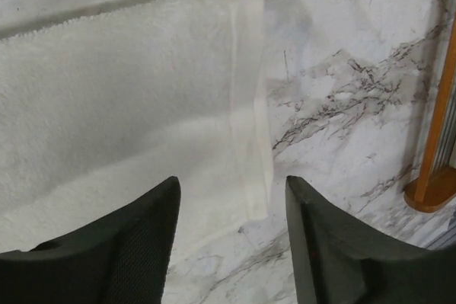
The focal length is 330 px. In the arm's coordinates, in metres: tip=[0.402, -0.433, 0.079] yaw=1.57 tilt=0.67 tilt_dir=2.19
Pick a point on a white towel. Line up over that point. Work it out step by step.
White towel: at (109, 102)
Where the gripper would land: (180, 133)
Gap right in the picture: about -0.035 m
Gap up in the picture: about 0.027 m
Picture right, in the arm's axes = (cos(yaw), sin(yaw)) = (cos(1.57), sin(1.57)) = (0.001, 1.000)
Picture up, in the arm's axes = (-sin(yaw), cos(yaw)) = (-1.000, 0.001)
Move = gap right * picture right + gap up * picture up = -0.035 * (0.001, 1.000) + 0.027 * (-1.000, 0.001) = (-0.027, -0.035) m
Goal = tip + move = (0.402, -0.433) + (-0.027, -0.035) = (0.375, -0.468) m
Length of the move = sqrt((-0.027)^2 + (-0.035)^2) = 0.044 m
Already lined up (within 0.02 m)? 0.044 >= 0.02, so no
